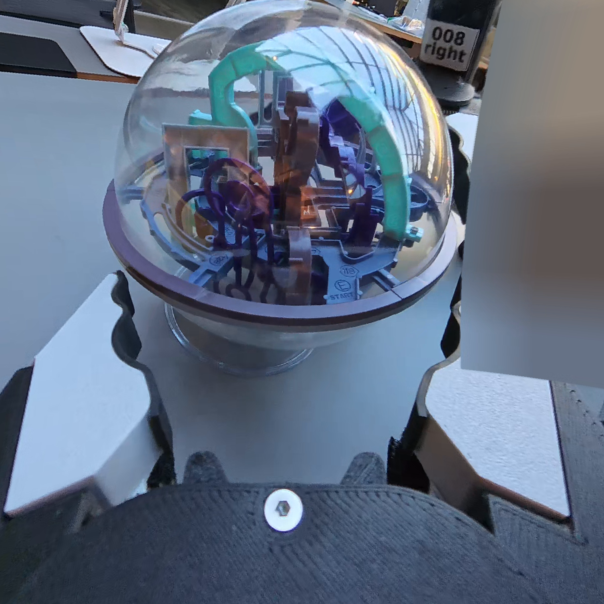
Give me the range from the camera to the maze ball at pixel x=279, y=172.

It's about 0.108 m away.

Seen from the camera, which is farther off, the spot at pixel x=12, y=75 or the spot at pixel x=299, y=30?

the spot at pixel x=12, y=75

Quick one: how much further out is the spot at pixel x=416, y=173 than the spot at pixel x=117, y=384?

The gap is 0.042 m.

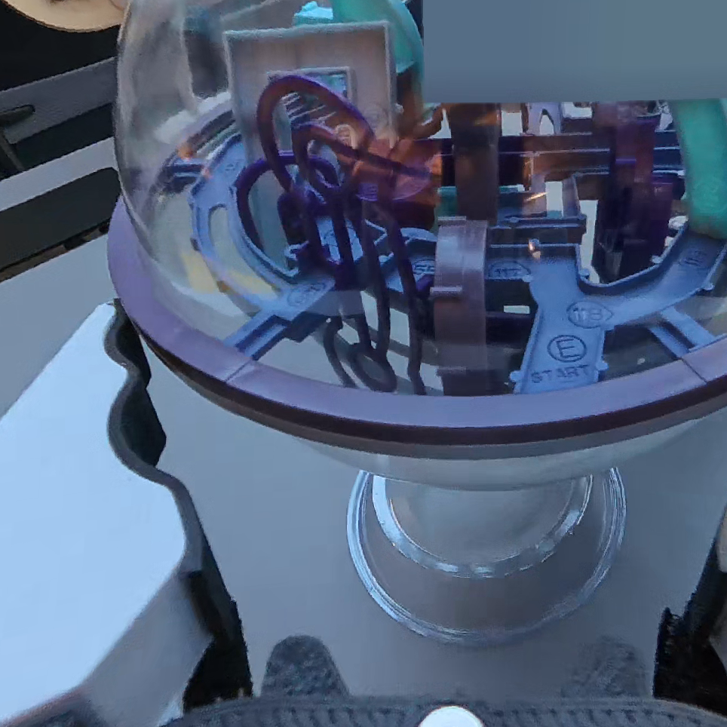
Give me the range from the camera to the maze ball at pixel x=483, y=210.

It's about 0.092 m away.

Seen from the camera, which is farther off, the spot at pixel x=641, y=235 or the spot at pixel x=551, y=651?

the spot at pixel x=551, y=651

